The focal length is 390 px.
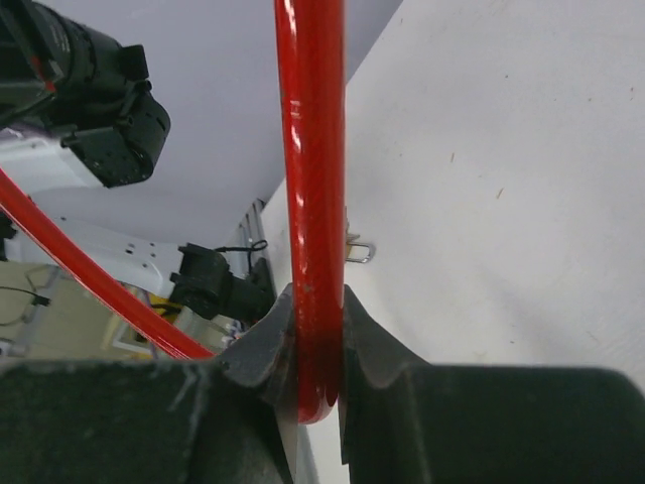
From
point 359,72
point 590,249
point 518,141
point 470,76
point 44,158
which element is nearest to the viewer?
point 590,249

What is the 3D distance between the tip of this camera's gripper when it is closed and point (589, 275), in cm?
19.6

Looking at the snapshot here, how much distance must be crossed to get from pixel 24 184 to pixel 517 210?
18.15 inches

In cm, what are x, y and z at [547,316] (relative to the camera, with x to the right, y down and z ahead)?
(14.8, 4.7, 25.8)

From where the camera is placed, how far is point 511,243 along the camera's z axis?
30.2 centimetres

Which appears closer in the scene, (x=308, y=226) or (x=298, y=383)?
(x=308, y=226)

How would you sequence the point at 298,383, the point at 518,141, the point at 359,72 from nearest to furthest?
the point at 298,383, the point at 518,141, the point at 359,72

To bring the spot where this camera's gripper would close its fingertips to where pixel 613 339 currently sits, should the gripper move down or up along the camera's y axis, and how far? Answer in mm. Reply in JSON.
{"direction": "down", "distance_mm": 37}

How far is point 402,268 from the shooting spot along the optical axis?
0.391m

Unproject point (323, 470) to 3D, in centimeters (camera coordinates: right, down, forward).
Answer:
(-0.1, 21.5, 37.1)

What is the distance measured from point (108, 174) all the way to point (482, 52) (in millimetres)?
404

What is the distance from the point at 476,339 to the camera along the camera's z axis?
0.295 metres

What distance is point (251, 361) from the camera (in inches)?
2.99

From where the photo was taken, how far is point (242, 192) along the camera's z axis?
0.853 m

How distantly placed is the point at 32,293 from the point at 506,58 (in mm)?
891

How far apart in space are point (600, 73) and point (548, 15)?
0.107 m

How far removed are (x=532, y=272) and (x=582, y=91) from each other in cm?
15.1

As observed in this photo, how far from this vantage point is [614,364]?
218 mm

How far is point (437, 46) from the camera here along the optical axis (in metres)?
0.499

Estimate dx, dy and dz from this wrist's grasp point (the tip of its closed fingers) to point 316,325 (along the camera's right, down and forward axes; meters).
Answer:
(0.000, 0.001, -0.058)

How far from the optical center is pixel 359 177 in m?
0.530

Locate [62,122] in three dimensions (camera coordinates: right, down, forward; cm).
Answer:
(-22.7, -10.6, 33.7)

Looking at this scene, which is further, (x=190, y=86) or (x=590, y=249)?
(x=190, y=86)

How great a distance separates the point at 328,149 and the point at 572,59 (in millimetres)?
348

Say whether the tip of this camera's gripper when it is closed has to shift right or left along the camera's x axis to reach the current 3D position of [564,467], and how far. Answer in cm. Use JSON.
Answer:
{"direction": "right", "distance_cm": 2.0}

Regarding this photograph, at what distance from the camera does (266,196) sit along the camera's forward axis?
87.3cm

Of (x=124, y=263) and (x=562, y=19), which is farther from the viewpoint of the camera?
(x=124, y=263)
